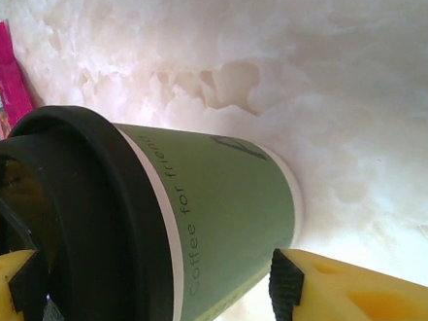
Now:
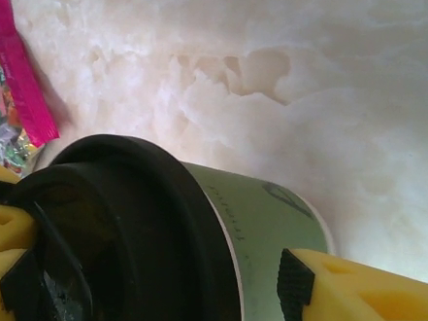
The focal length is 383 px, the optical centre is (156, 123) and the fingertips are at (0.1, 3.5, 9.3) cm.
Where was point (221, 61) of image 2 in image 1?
[197, 76]
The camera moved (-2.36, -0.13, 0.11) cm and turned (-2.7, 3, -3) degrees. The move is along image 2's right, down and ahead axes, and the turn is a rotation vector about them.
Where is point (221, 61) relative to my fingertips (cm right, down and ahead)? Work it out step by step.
Same point in image 1: (197, 76)
Lens distortion: small
Corrected for the turn = (197, 76) rotated by (2.7, -3, 3) degrees = (180, 60)
Parallax in x = 180 - 221 = -41 px
Pixels from centre = 180 - 156 = 24 px
Depth = (focal length × move right - pixels from centre × move ahead) / parallax = (383 × (-2.36) - 24 × 0.11) / (-41) = (-903.88 - 2.64) / (-41) = -906.52 / (-41) = 22.1 cm
Right of the camera = (x - centre x) × depth / focal length = (221 - 156) × 22.1 / 383 = 3.8 cm
Down from the camera = (y - centre y) × depth / focal length = (61 - 123) × 22.1 / 383 = -3.6 cm
Offset = (right, down, depth) - fingertips = (3.8, -3.6, 22.1) - (0.1, 3.5, 9.3) = (3.7, -7.1, 12.8) cm
Between the fingers? no
